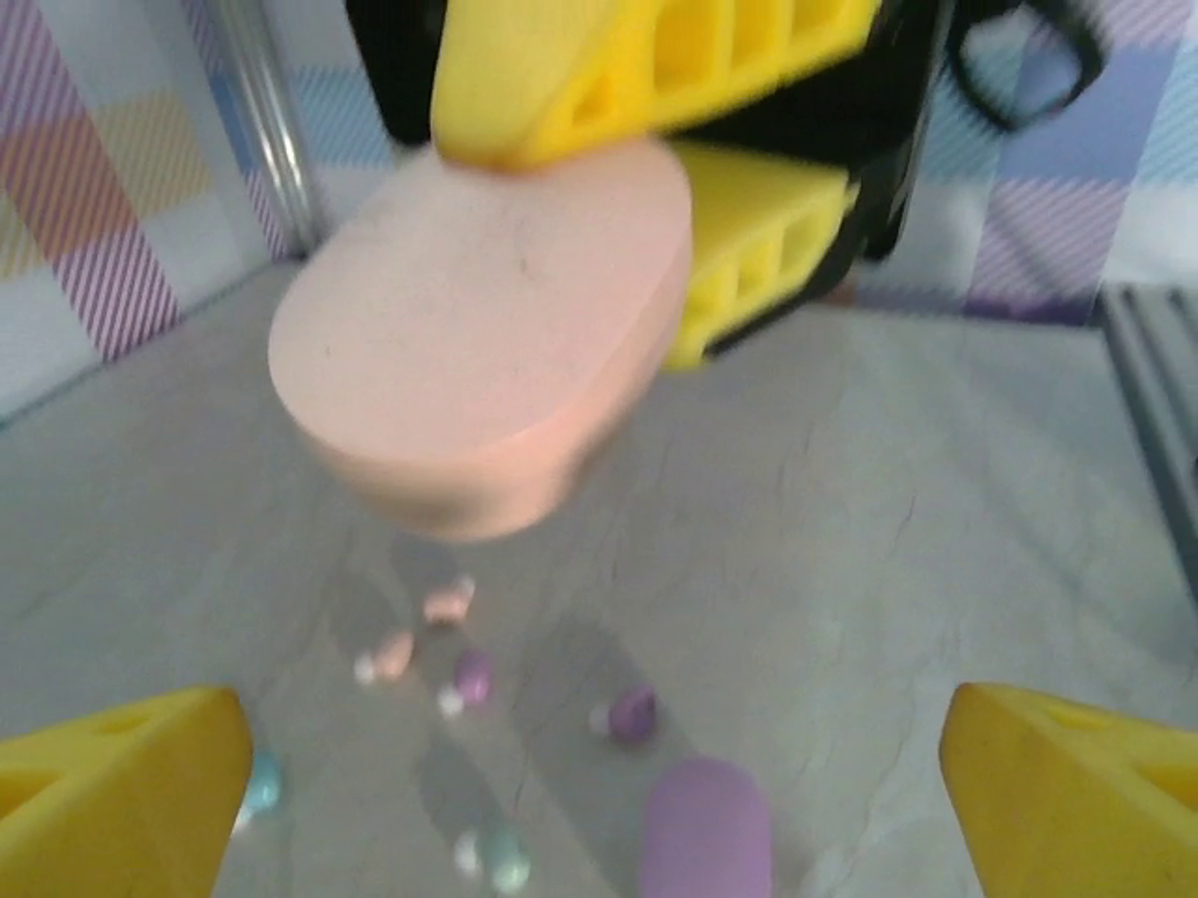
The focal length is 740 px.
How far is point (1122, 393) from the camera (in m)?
0.448
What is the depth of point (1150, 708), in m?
0.275
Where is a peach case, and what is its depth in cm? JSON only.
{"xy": [472, 335], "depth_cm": 7.6}
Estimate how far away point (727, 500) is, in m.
0.391
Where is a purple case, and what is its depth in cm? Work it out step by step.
Position in the image: (708, 850)
Edge pixels: (644, 827), (770, 827)
Apparent size = 770 − 644 = 126 px
Actual size ≈ 4.0 cm
Distance from the camera = focal length × actual size / apparent size = 740 × 4.0 / 126 = 23.5 cm
